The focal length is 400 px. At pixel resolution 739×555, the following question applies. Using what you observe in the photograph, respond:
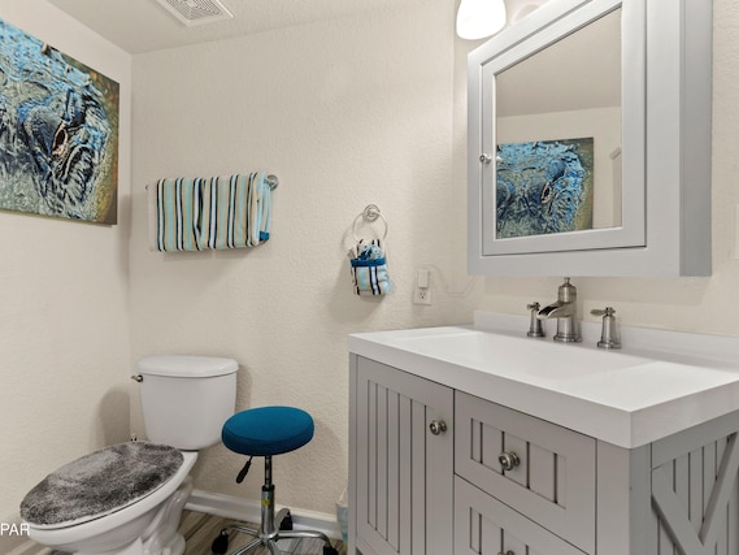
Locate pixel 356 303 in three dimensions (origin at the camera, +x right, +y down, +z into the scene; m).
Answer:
(-0.06, 0.11, 1.65)

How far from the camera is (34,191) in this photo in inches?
58.1

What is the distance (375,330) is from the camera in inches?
64.2

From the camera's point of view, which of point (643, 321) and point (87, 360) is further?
point (87, 360)

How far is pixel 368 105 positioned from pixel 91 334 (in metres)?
1.59

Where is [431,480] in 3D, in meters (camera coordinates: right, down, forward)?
(0.15, 0.48, 0.94)

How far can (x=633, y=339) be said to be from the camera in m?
1.06

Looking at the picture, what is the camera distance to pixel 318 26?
1700mm

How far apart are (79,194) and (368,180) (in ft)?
4.12

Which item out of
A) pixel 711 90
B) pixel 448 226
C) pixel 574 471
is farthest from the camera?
pixel 448 226

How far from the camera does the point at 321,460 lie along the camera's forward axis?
5.59 feet

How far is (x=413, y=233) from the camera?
159 centimetres

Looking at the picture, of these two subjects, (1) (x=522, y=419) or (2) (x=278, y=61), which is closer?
(1) (x=522, y=419)

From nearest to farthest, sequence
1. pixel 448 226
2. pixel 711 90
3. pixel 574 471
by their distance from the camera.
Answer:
pixel 574 471 < pixel 711 90 < pixel 448 226

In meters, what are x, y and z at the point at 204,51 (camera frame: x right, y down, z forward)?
(-0.79, -1.07, 1.85)

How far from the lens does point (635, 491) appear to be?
579mm

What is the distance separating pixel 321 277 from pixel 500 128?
2.91 feet

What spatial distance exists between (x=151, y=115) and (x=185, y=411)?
1.43 meters

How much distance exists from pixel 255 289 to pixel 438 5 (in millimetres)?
1375

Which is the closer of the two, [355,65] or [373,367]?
[373,367]

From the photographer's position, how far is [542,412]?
2.23ft

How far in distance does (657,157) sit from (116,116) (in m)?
2.14

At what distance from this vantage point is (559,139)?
3.87 feet
